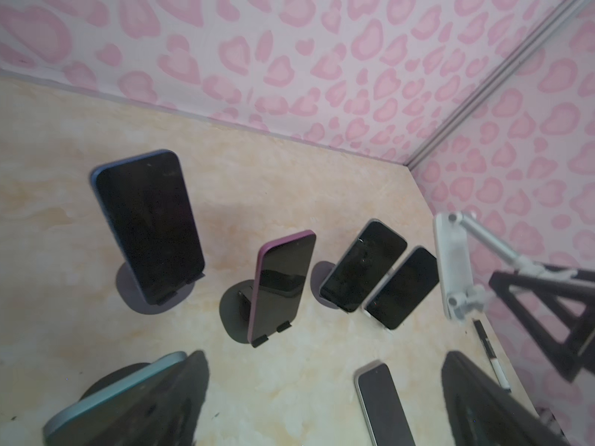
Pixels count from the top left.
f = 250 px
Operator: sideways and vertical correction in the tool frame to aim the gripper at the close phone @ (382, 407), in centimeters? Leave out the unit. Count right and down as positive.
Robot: 9.2, 32.2
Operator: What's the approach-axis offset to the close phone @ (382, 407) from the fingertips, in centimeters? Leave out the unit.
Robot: 16.1
